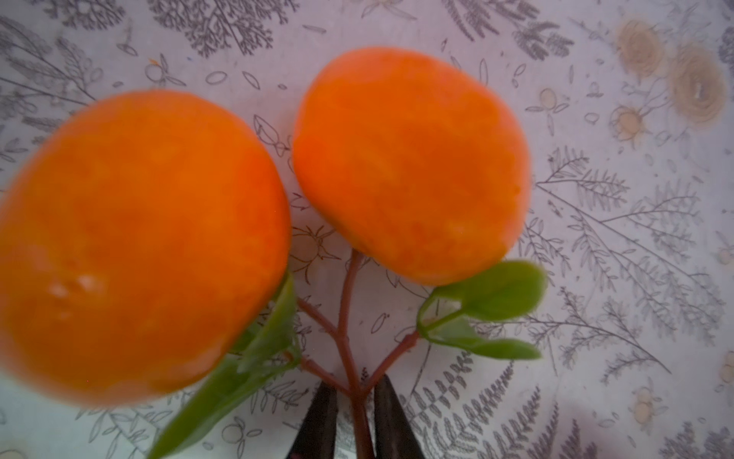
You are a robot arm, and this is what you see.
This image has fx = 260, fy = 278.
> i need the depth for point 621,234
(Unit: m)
0.124 metres
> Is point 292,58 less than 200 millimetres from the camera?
yes
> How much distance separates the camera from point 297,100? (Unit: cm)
9.7 centimetres
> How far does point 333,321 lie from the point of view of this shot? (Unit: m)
0.096 metres
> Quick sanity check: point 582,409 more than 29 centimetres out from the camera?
no
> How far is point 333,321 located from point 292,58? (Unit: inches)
3.7 inches
